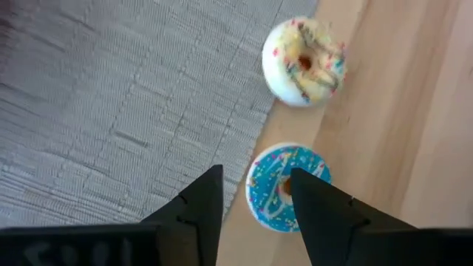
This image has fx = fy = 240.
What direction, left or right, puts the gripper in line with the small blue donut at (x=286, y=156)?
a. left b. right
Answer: b
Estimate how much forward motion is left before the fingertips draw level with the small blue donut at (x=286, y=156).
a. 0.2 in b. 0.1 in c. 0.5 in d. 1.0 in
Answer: d
